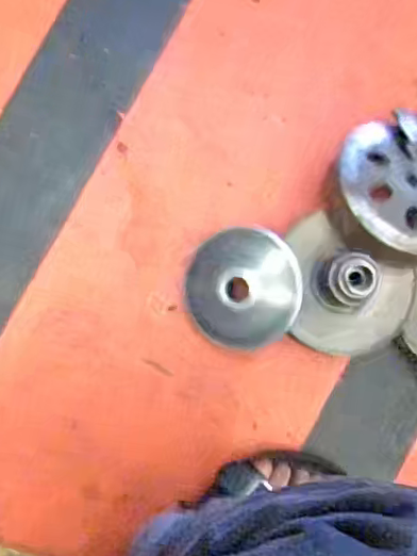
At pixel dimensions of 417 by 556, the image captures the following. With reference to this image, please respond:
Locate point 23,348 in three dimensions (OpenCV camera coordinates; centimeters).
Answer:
(-17.7, 6.8, 61.6)

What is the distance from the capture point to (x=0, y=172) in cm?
62.3

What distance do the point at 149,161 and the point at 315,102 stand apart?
178 mm

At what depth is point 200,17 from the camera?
65.1 centimetres

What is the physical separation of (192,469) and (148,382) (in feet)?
0.315

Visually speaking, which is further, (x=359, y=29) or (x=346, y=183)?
(x=359, y=29)

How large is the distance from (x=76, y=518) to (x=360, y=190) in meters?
0.408

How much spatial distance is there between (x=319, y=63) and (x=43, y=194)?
30.6 centimetres

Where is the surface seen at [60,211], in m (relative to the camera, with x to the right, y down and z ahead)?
(-0.143, -0.064, 0.628)

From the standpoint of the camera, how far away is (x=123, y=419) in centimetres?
62.9

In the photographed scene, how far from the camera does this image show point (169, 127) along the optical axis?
2.118ft

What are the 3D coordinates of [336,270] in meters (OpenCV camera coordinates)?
(0.112, -0.007, 0.573)

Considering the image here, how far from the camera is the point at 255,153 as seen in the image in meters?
0.658

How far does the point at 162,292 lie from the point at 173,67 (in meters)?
0.219

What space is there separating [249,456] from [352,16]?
0.452m

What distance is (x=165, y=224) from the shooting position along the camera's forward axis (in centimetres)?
63.9

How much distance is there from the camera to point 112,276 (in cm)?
62.8

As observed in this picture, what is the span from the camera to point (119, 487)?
0.624 m

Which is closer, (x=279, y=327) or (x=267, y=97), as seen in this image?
(x=279, y=327)

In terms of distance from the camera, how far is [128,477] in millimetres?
626

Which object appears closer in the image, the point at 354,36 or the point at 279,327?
the point at 279,327
